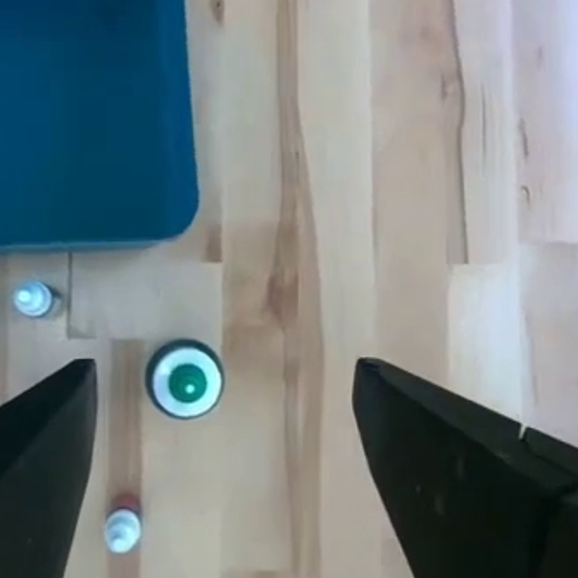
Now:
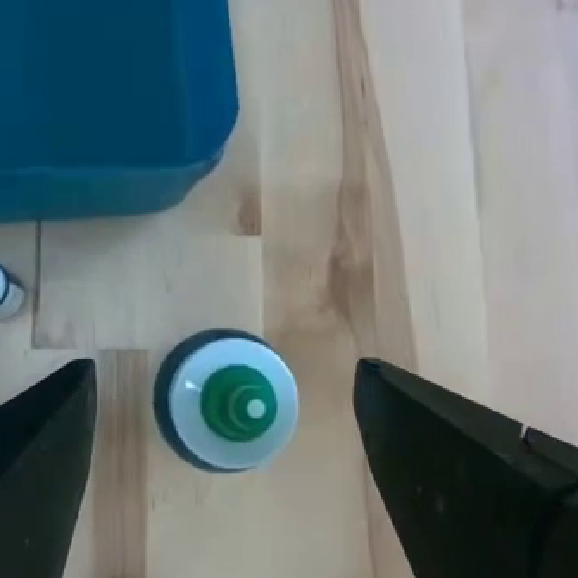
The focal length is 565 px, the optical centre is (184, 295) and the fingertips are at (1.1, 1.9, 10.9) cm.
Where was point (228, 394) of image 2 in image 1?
[181, 379]
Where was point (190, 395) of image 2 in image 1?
[163, 378]
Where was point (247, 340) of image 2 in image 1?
[196, 352]
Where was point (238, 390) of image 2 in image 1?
[186, 378]
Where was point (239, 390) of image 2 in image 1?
[186, 378]
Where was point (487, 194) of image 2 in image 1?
[381, 233]
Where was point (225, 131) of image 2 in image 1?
[191, 217]
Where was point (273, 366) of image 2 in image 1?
[208, 366]
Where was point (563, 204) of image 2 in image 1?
[434, 241]
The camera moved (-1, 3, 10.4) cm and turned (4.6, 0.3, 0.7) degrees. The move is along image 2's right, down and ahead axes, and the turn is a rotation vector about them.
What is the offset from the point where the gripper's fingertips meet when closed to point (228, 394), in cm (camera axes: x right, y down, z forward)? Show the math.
Match in image 1: (181, 379)
Lens distortion: small
Corrected for the turn = (181, 379) rotated by (-4.6, -0.3, -0.7) degrees = (179, 426)
Parallax in x = 179 − 228 = -49 px
Pixels from centre = 179 − 184 = -5 px
Depth = (focal length × move right − pixels from centre × move ahead) ÷ parallax = (565 × (-1) − (-5) × 10.4) ÷ (-49) = (-565 − (-52)) ÷ (-49) = -513 ÷ (-49) = 10.5 cm
Right of the camera = (x − centre x) × depth ÷ focal length = (228 − 184) × 10.5 ÷ 565 = 0.8 cm
Down from the camera = (y − centre y) × depth ÷ focal length = (394 − 295) × 10.5 ÷ 565 = 1.8 cm
From the fingertips = (right, down, depth) − fingertips = (0.8, 1.8, 10.5) − (1.1, 1.9, 10.9) = (-0.3, -0.1, -0.4) cm
Between the fingers? yes
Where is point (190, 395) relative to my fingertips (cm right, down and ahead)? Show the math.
Match in image 1: (163, 378)
Lens distortion: small
Corrected for the turn = (163, 378) rotated by (-4.6, -0.3, -0.7) degrees = (161, 425)
Parallax in y = 425 − 395 = 30 px
Pixels from centre = 425 − 295 = 130 px
Depth = (focal length × move down − pixels from centre × move ahead) ÷ parallax = (565 × 3 − 130 × 10.4) ÷ 30 = (1695 − 1352) ÷ 30 = 343 ÷ 30 = 11.4 cm
Right of the camera = (x − centre x) × depth ÷ focal length = (190 − 184) × 11.4 ÷ 565 = 0.1 cm
Down from the camera = (y − centre y) × depth ÷ focal length = (395 − 295) × 11.4 ÷ 565 = 2.0 cm
From the fingertips = (right, down, depth) − fingertips = (0.1, 2.0, 11.4) − (1.1, 1.9, 10.9) = (-1.0, 0.1, 0.5) cm
Between the fingers? maybe
